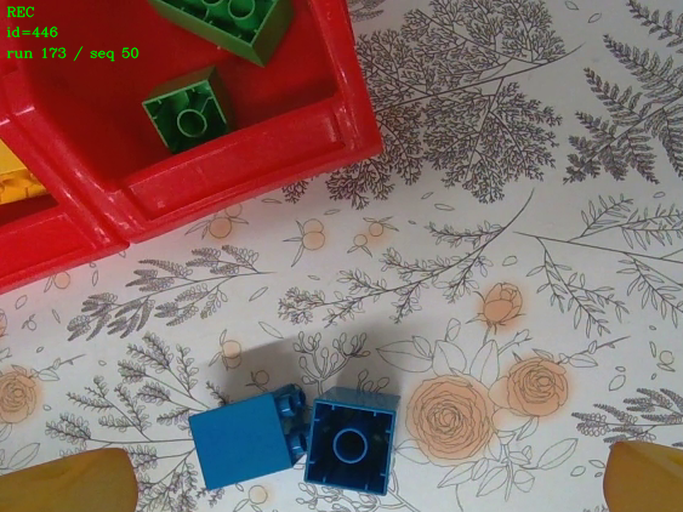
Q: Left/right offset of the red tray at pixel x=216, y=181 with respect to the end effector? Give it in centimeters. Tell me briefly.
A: 6.2 cm to the left or so.
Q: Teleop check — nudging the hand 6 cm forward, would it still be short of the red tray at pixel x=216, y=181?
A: yes
